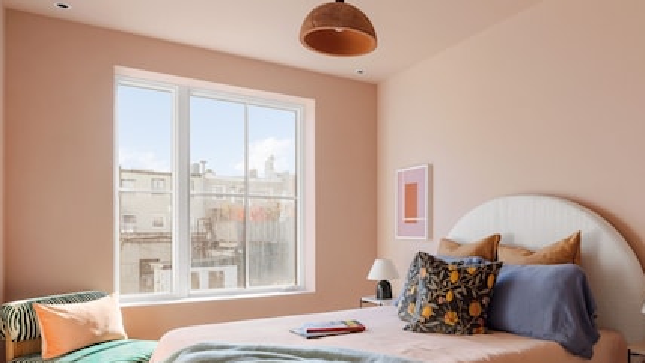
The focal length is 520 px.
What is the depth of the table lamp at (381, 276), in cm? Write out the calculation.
Opposite edges: (381, 258), (381, 300)
Real size ~ 33.8 cm
Apparent size = 300 - 258 = 42 px
Distance = focal length * real size / apparent size = 520 * 33.8 / 42 = 418.5 cm
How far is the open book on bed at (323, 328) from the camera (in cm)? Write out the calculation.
Opposite edges: (292, 333), (364, 325)
Real size ~ 38.1 cm
Apparent size = sqrt((364 - 292)**2 + (333 - 325)**2) = 72 px
Distance = focal length * real size / apparent size = 520 * 38.1 / 72 = 275.2 cm
